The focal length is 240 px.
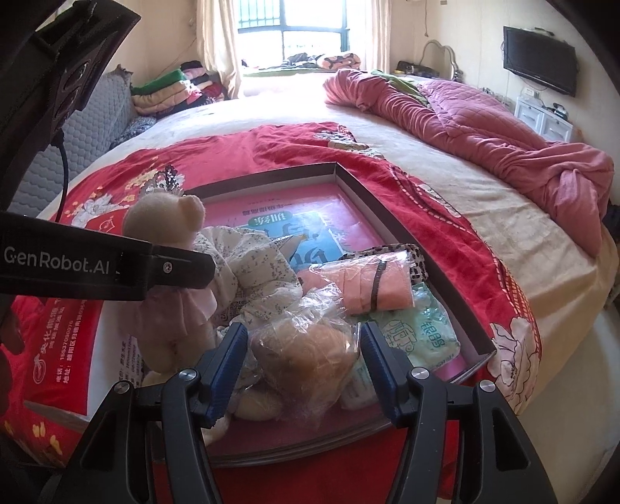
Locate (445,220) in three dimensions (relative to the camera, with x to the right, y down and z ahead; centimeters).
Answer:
(16.9, -5.4, 25.2)

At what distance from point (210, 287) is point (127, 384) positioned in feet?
0.261

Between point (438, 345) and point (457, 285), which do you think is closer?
point (438, 345)

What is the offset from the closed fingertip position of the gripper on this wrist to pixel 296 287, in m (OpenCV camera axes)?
(-0.007, -0.023, 0.017)

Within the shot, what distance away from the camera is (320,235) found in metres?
0.247

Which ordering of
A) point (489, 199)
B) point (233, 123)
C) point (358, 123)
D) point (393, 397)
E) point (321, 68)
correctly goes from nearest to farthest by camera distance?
1. point (393, 397)
2. point (489, 199)
3. point (358, 123)
4. point (233, 123)
5. point (321, 68)

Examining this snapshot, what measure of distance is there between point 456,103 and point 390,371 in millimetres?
811

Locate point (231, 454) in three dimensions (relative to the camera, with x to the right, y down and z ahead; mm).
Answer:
(-45, 113, 105)

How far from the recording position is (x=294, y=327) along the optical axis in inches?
4.31

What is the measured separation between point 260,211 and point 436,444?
278 millimetres

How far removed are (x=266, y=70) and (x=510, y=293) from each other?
3.092 meters

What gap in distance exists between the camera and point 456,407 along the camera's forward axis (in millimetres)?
59

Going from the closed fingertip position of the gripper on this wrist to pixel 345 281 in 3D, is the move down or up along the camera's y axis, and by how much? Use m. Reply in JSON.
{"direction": "up", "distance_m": 0.027}

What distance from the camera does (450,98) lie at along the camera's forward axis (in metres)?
0.574

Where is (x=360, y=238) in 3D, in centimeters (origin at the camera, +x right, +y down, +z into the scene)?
(5.6, -2.8, 24.3)

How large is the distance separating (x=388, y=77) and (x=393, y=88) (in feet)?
0.429

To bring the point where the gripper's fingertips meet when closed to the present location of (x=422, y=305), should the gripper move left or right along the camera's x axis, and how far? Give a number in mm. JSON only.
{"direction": "right", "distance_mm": 69}

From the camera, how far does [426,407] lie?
0.057 meters

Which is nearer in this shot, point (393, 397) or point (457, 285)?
point (393, 397)

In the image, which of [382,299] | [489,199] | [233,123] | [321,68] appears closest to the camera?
[382,299]

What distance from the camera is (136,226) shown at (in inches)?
4.01

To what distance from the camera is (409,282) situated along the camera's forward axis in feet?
0.438

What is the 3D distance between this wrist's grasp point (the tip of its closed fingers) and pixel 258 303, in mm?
34

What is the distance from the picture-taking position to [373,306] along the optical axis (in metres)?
0.135

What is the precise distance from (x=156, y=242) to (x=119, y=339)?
6.3cm

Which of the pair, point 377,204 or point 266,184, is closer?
point 377,204

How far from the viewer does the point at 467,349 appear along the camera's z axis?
14.3 centimetres
